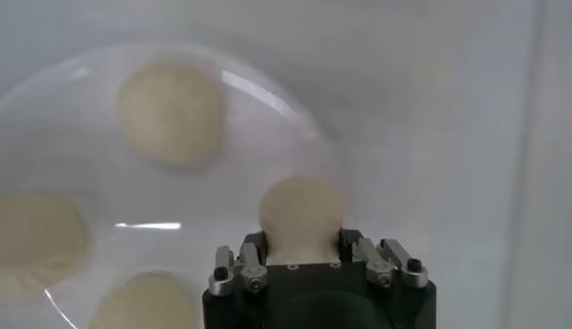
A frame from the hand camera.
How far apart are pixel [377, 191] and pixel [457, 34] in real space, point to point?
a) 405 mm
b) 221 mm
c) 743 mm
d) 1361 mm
b)
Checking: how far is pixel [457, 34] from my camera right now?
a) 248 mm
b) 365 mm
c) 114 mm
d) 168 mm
b)
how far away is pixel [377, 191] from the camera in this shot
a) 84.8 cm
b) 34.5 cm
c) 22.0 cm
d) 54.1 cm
b)
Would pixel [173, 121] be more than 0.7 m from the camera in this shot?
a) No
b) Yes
a)
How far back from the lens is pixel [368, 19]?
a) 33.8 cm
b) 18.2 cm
a)
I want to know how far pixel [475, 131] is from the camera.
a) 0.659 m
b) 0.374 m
b)
